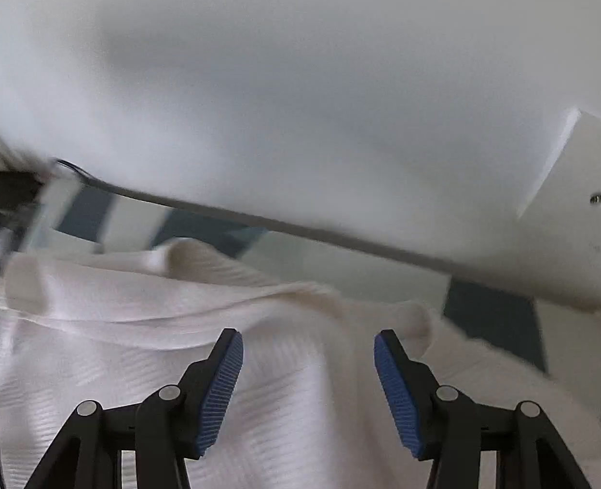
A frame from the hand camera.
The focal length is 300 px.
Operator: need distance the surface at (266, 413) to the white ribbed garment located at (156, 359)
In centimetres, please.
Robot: around 8.4 cm
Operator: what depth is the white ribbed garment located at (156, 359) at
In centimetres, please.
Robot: around 17.2 cm
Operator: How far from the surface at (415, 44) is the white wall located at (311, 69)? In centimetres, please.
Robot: around 5.4 cm
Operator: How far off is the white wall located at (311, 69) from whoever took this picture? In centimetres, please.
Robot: around 13.3 cm
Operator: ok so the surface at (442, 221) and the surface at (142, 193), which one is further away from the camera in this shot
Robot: the surface at (142, 193)
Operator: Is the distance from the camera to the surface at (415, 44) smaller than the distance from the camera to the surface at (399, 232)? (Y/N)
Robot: Y
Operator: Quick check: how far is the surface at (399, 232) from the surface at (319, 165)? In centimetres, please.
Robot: around 7.8 cm
